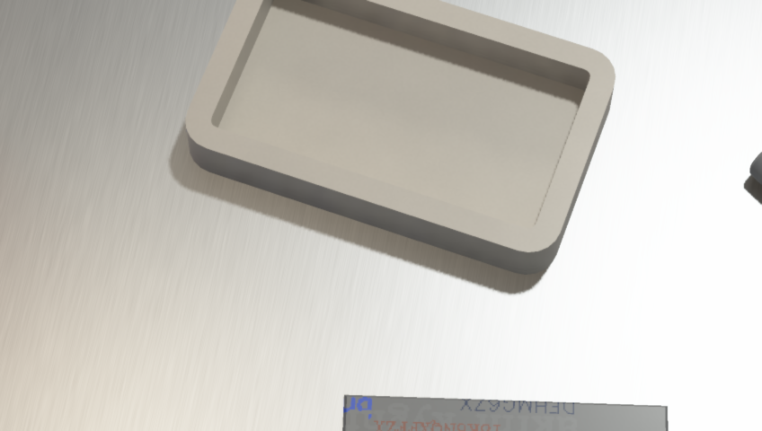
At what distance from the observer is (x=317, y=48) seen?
2.414 feet

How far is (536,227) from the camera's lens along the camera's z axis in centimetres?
69.9

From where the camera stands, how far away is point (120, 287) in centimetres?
70.7

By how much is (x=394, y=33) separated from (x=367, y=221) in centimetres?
5.9

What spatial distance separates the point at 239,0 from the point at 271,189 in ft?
0.182

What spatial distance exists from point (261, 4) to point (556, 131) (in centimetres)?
9.0

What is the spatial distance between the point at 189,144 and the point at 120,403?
0.251 feet

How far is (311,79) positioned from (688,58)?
10.8 cm

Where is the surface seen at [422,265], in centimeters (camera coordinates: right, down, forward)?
(1.1, 1.4, 71.0)

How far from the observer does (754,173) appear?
0.715 m

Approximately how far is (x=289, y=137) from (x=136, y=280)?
0.195 ft

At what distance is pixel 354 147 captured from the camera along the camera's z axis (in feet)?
2.370

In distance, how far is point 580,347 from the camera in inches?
27.56

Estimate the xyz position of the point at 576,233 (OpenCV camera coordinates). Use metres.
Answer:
(0.054, 0.005, 0.715)

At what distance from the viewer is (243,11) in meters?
0.727

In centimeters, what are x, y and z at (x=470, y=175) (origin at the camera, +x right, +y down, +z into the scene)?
(2.5, -1.1, 71.9)

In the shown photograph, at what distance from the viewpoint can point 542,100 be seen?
729 millimetres

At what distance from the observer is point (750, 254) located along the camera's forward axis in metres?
0.712
